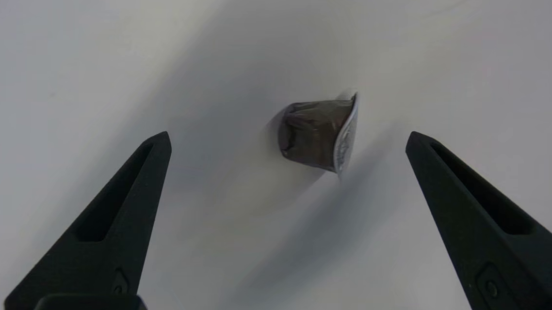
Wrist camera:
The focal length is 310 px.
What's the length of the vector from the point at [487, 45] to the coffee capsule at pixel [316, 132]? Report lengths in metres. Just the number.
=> 0.088
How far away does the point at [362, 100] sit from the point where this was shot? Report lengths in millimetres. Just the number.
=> 139
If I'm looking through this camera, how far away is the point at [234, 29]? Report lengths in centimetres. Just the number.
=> 12.2
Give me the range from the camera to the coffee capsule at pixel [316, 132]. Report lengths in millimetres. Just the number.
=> 114
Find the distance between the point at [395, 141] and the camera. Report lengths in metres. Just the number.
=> 0.149
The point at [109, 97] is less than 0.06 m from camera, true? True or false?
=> false
